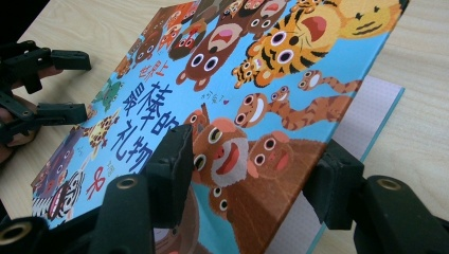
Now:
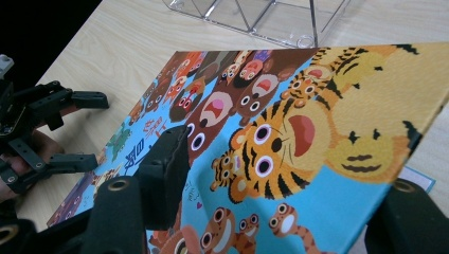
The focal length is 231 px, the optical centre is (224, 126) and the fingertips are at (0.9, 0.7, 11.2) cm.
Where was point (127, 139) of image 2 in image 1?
[119, 89]
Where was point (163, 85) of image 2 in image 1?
[153, 37]
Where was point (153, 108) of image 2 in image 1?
[145, 57]
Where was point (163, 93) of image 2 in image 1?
[155, 43]
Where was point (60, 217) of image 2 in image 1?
[48, 174]
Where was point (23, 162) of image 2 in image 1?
[8, 112]
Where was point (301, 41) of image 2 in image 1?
out of view
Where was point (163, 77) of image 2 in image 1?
[151, 31]
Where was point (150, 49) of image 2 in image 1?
[133, 10]
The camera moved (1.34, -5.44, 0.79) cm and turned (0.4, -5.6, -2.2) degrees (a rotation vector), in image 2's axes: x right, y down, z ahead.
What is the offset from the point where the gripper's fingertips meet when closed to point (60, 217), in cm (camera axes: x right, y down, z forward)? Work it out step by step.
In image 1: (48, 174)
Lens distortion: small
With the camera's turn undone = (48, 174) rotated by (-0.4, 5.6, 2.2) degrees = (80, 167)
Shift in y = 167 - 217 = -50 px
Pixels from centre = 167 - 126 = 41 px
Depth = (focal length * move down - pixels from centre * move ahead) / shift = (231 * (-5.44) - 41 * 0.79) / (-50) = (-1256.64 - 32.39) / (-50) = -1289.03 / (-50) = 25.8 cm
Right of the camera ≈ -18.4 cm
Down from the camera ≈ 10.3 cm
Offset = (right, down, depth) - fingertips = (-18.4, 10.3, 25.8) - (0.9, 0.7, 11.2) = (-19.3, 9.6, 14.6) cm
Between the fingers? no
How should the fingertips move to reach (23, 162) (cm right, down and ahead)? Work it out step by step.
In image 1: (8, 112)
Lens distortion: small
With the camera's turn undone = (8, 112) rotated by (-0.4, 5.6, 2.2) degrees = (48, 107)
Shift in y = 107 - 162 = -55 px
Pixels from centre = 107 - 126 = -19 px
Depth = (focal length * move down - pixels from centre * move ahead) / shift = (231 * (-5.44) - (-19) * 0.79) / (-55) = (-1256.64 - (-15.01)) / (-55) = -1241.63 / (-55) = 22.6 cm
Right of the camera = (x - centre x) * depth / focal length = (23 - 224) * 22.6 / 231 = -19.7 cm
Down from the camera = (y - centre y) * depth / focal length = (162 - 126) * 22.6 / 231 = 3.5 cm
Offset = (right, down, depth) - fingertips = (-19.7, 3.5, 22.6) - (0.9, 0.7, 11.2) = (-20.6, 2.8, 11.4) cm
Between the fingers? no
